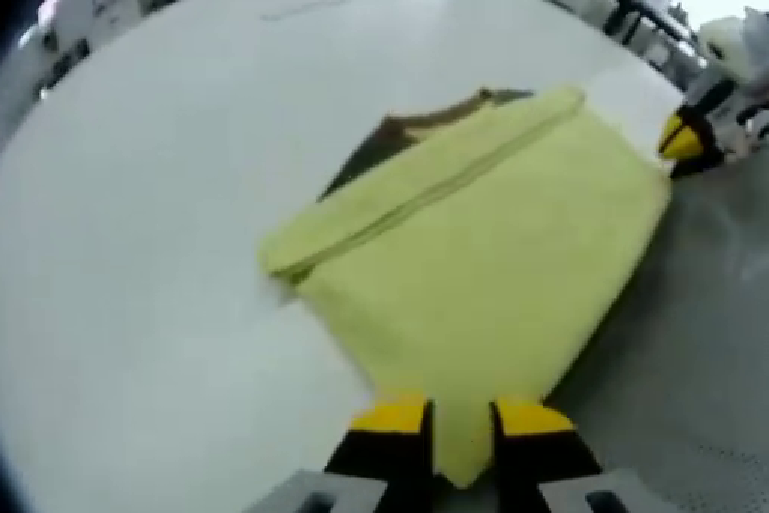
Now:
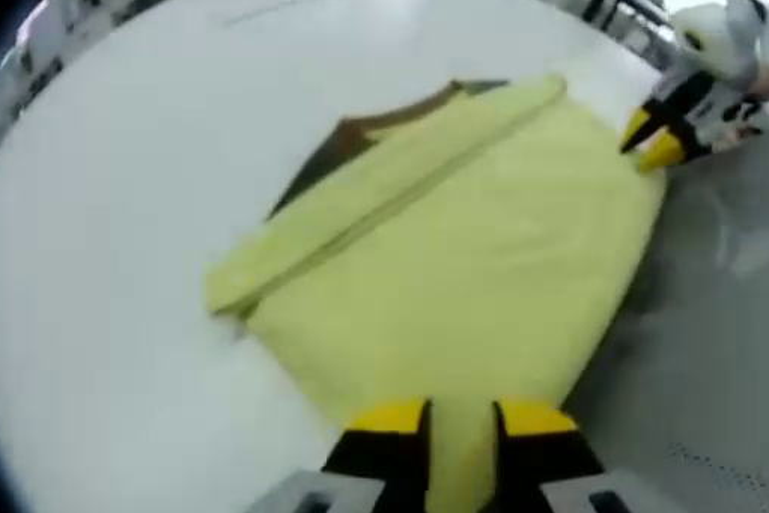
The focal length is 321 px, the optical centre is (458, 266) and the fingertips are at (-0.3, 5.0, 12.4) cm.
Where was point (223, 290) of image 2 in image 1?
[279, 256]
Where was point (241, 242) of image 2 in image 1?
[295, 217]
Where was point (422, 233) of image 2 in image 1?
[453, 222]
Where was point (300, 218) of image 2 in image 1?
[348, 202]
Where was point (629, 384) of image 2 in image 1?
[631, 367]
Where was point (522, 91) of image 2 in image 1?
[544, 102]
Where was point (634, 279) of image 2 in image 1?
[634, 275]
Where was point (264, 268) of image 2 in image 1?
[314, 241]
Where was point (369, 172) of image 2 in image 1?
[407, 168]
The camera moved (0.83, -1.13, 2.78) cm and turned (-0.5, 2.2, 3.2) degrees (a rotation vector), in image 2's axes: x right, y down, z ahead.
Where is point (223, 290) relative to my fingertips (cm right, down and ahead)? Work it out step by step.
Same point in image 1: (279, 256)
Lens distortion: too large to triangulate
Estimated depth ≈ 12.5 cm
Right of the camera ≈ -11.4 cm
Down from the camera ≈ 1.2 cm
From the fingertips = (right, down, depth) - fingertips = (-11.4, 1.2, 12.5) - (-0.3, 5.0, 12.4) = (-11.1, -3.8, 0.1) cm
Would the fingertips close on that exact spot? no
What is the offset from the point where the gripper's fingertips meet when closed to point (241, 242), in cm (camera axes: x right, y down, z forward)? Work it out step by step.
Same point in image 1: (295, 217)
Lens distortion: too large to triangulate
Estimated depth ≈ 14.1 cm
Right of the camera ≈ -11.4 cm
Down from the camera ≈ -1.2 cm
From the fingertips = (right, down, depth) - fingertips = (-11.4, -1.2, 14.1) - (-0.3, 5.0, 12.4) = (-11.1, -6.2, 1.7) cm
Would the fingertips close on that exact spot? no
